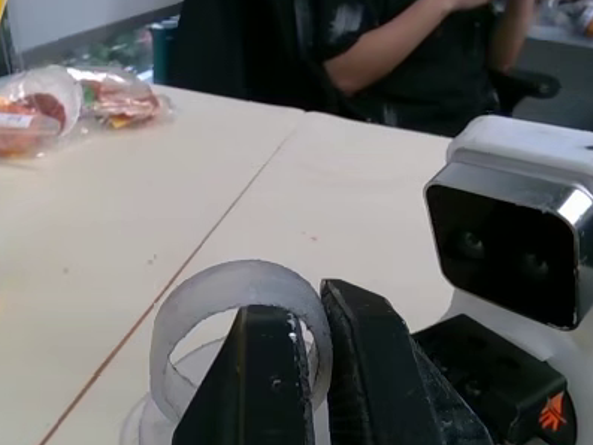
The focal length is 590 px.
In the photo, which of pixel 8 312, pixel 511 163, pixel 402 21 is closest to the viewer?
pixel 511 163

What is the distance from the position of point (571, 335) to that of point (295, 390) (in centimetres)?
12.2

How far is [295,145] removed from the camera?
0.670m

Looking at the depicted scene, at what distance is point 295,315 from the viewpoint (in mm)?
83

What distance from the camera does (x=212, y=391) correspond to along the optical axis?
0.230 feet

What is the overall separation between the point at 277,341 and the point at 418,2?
1.037 m

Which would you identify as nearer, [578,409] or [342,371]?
[342,371]

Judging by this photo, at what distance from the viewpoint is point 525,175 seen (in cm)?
14.7

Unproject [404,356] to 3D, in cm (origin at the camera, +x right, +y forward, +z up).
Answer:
(1.3, 7.5, -1.7)

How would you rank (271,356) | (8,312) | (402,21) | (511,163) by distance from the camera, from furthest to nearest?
(402,21) → (8,312) → (511,163) → (271,356)

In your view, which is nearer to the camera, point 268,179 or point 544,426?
point 544,426

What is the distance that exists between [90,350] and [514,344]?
0.282 metres

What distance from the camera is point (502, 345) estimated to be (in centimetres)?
16.9

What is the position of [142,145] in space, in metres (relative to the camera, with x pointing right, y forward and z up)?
(-0.166, 0.628, 0.082)

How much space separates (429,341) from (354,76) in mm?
930

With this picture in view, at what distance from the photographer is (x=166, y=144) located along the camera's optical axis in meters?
0.638

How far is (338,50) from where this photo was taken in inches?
40.93

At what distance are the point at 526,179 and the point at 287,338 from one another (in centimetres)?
9.2

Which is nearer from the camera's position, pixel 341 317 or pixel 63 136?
pixel 341 317

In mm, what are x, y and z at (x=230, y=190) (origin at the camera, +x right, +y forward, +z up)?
(-64, 567, 30)

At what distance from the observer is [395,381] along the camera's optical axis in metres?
0.071

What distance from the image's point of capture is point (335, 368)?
0.084 meters

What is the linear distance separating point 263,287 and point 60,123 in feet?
1.808
